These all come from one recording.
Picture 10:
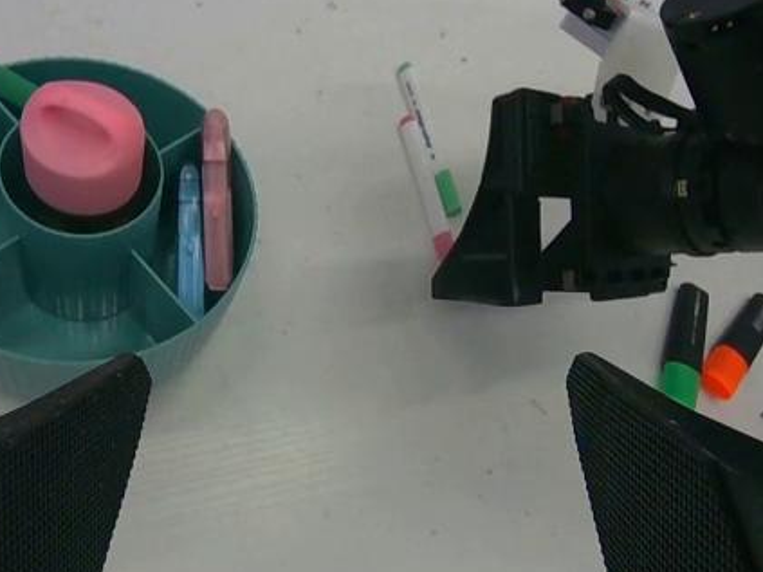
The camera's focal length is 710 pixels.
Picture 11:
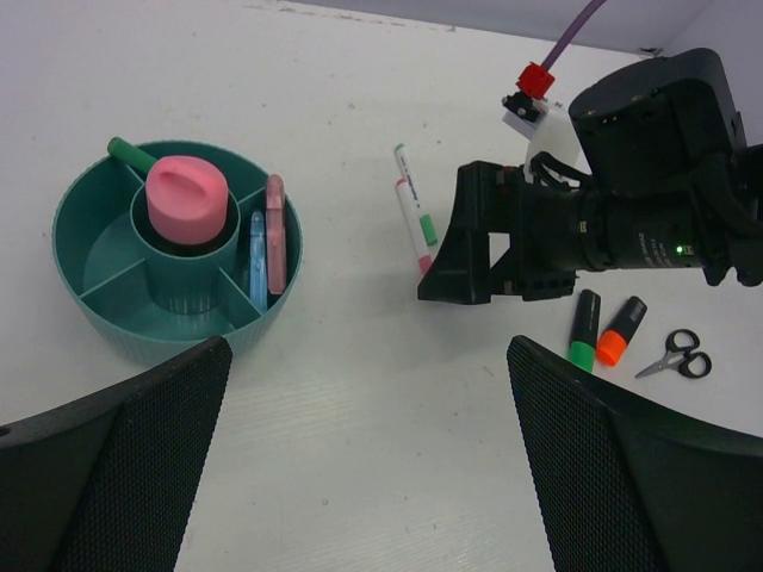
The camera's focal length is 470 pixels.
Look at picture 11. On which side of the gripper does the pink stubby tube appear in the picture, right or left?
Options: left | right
left
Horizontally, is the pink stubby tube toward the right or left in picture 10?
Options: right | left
left
